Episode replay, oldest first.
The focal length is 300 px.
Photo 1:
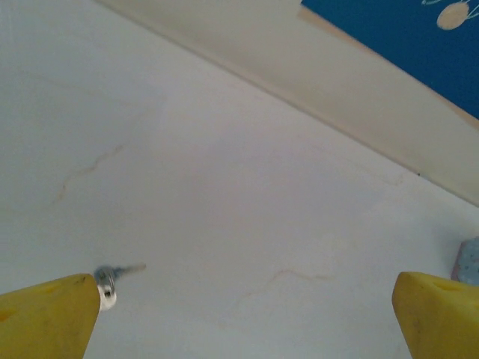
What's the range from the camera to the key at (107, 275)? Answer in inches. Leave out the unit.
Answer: 9
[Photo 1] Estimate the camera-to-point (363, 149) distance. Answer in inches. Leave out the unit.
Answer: 21
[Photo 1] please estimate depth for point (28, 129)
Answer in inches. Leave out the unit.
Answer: 11
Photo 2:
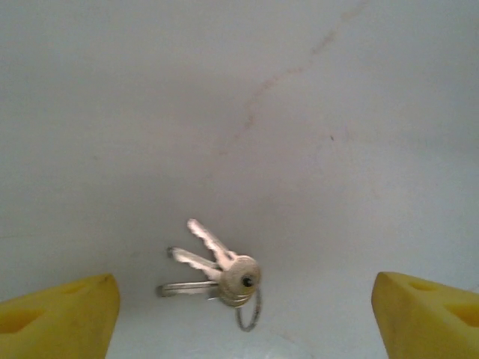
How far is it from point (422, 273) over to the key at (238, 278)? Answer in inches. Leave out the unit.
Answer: 4
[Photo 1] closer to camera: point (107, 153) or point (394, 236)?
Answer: point (107, 153)
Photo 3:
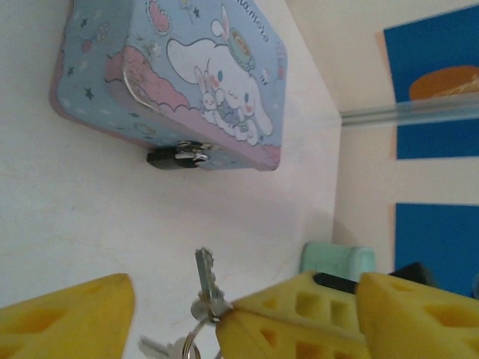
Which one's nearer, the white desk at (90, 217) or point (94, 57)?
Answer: point (94, 57)
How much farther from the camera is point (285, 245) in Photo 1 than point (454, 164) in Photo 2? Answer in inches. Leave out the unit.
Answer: 6
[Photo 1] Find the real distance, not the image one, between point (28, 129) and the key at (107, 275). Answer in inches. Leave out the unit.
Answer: 6
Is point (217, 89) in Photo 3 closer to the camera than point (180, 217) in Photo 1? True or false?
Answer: true
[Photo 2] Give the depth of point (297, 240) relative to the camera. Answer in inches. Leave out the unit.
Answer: 5
